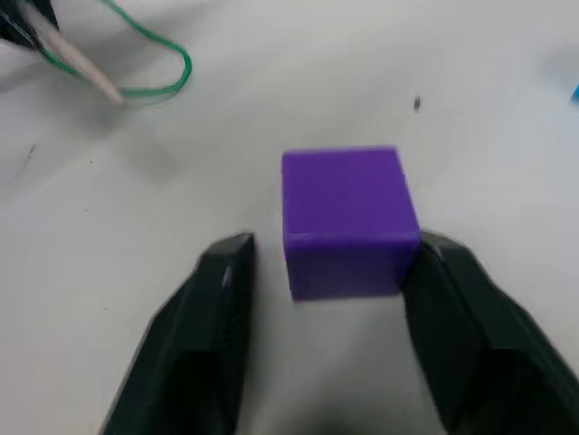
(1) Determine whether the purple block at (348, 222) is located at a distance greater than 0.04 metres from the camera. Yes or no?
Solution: Yes
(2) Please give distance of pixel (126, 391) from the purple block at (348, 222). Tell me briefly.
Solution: Best guess: 0.051 metres.
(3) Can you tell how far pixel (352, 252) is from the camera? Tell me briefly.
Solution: Depth: 0.075 metres.
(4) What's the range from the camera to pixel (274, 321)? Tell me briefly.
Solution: Depth: 0.091 metres.
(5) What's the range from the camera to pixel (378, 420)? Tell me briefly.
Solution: Roughly 0.075 metres from the viewpoint.
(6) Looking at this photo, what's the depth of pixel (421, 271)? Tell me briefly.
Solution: Close to 0.079 metres.
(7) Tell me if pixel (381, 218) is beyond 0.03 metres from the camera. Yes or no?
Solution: Yes
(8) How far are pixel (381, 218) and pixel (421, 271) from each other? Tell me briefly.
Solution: Best guess: 0.016 metres.
